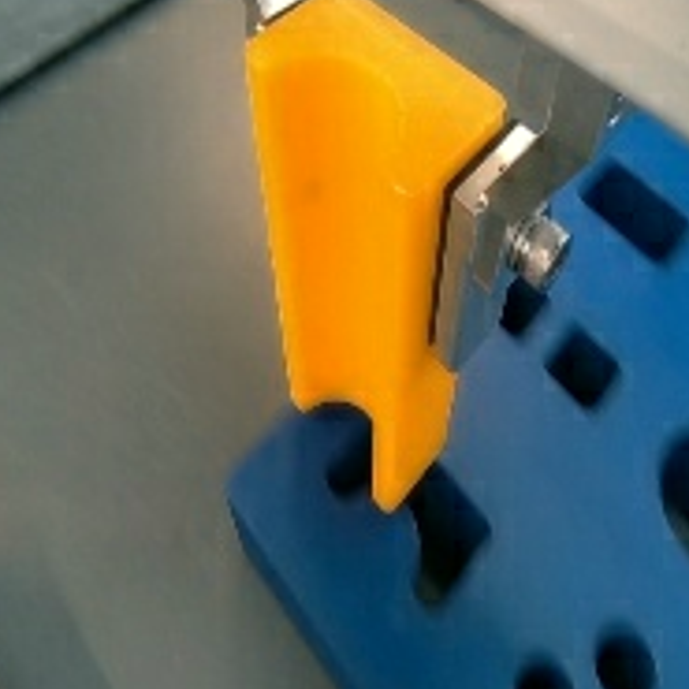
<question>From the camera's viewpoint, is pixel 173,296 closer in than pixel 333,497? (Y/N)</question>
<answer>N.</answer>
<question>Nearer to camera: pixel 255,191, or pixel 340,620? Reply in plain English.</question>
<answer>Pixel 340,620 is the nearer one.</answer>
<question>How far apart are pixel 173,296 and pixel 672,553 in real space, point to point? In cm, please. Roughly is fine. Reply in plain English.</question>
<answer>23 centimeters</answer>
<question>What's the camera's distance to pixel 672,553? In cm, please. Roughly is fine. Reply in plain English.</question>
<answer>Estimated at 18 centimeters.</answer>
<question>Relative to the camera, is pixel 493,608 farther off than pixel 184,243? (Y/N)</question>
<answer>N.</answer>
